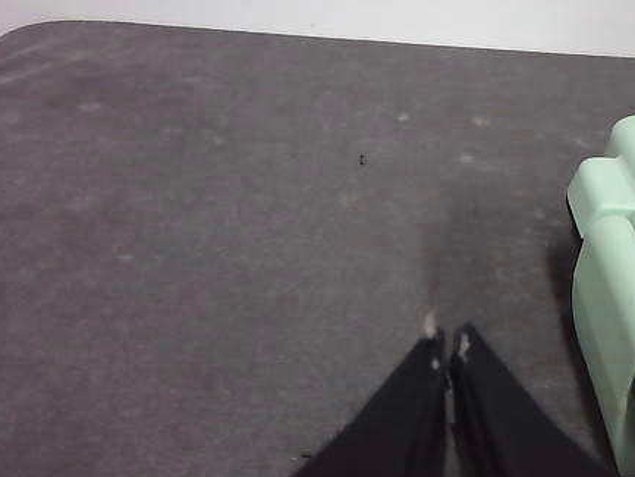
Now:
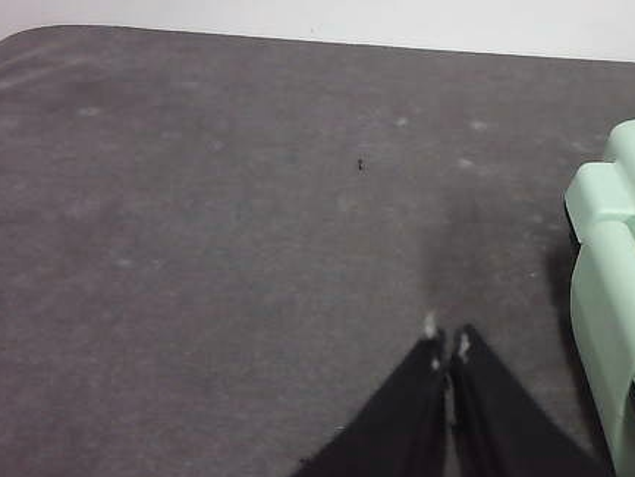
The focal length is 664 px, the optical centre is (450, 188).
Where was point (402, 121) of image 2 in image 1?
[403, 116]
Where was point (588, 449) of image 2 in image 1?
[589, 447]
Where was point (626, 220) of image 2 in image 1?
[629, 216]
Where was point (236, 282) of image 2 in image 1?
[238, 277]
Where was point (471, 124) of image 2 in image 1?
[472, 119]
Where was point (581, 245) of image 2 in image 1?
[583, 241]
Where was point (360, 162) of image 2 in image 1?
[361, 157]
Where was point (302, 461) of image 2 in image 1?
[304, 456]
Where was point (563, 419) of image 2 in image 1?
[565, 414]
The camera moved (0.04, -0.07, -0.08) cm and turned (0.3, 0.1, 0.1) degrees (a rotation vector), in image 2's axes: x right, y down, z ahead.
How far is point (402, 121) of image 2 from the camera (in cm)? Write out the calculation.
Match in image 1: (403, 116)
Lens distortion: small
Without the rotation = (403, 116) rotated by (-0.3, -0.1, -0.1) degrees = (402, 120)
Parallax in y = 120 - 121 = -1 px, too small to triangulate
Depth by eye ≈ 53.8 cm
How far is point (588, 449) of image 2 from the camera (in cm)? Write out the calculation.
Match in image 1: (589, 447)
Lens distortion: small
Without the rotation = (589, 447) rotated by (-0.3, -0.1, -0.1) degrees = (589, 451)
Parallax in y = 451 - 449 = 2 px, too small to triangulate
Depth by eye ≈ 26.9 cm
